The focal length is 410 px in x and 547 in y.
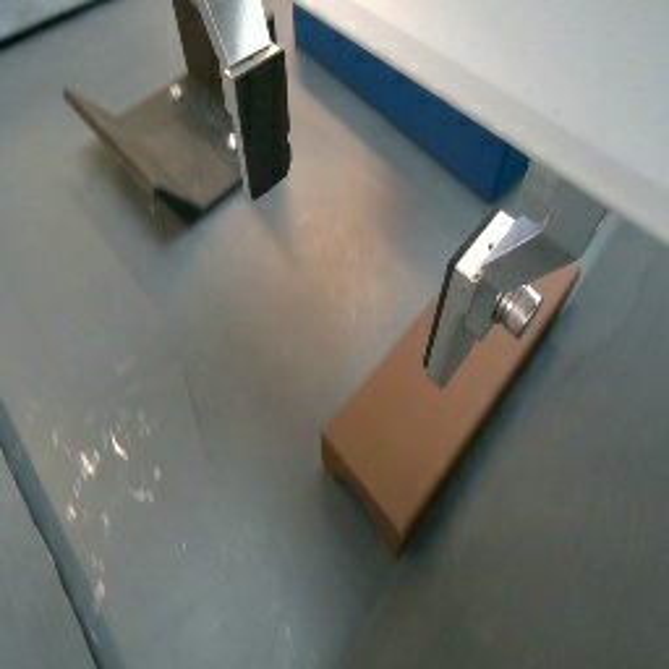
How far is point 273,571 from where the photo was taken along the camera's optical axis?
0.590 feet

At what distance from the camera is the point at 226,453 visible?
0.205 m

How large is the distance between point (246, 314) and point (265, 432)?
59 millimetres

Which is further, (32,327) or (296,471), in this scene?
(32,327)

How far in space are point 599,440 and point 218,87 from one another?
1.034 ft

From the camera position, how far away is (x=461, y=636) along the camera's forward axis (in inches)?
5.24

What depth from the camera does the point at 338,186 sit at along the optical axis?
0.962 ft

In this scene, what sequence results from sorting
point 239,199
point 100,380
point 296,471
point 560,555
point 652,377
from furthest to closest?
point 239,199 > point 100,380 > point 296,471 > point 652,377 > point 560,555

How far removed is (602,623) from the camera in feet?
0.362

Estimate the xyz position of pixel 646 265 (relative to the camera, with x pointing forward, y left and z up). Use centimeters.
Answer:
(21.1, -16.7, 2.7)

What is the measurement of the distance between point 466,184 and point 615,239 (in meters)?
0.096

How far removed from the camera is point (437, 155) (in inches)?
12.00

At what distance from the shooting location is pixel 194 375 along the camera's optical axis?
0.741 feet

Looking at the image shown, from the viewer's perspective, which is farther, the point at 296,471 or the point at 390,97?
the point at 390,97

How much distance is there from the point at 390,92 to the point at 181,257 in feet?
0.608

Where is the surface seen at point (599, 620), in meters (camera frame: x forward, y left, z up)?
(0.111, -0.075, -0.059)

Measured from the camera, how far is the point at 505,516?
0.156 meters

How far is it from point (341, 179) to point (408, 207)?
5.2 centimetres

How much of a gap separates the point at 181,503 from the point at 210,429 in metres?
0.030

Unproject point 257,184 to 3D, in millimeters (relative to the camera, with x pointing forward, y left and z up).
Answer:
(153, 26, 42)

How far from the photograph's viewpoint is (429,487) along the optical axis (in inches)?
6.57

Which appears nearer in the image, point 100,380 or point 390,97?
point 100,380

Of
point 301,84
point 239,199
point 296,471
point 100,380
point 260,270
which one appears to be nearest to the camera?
point 296,471
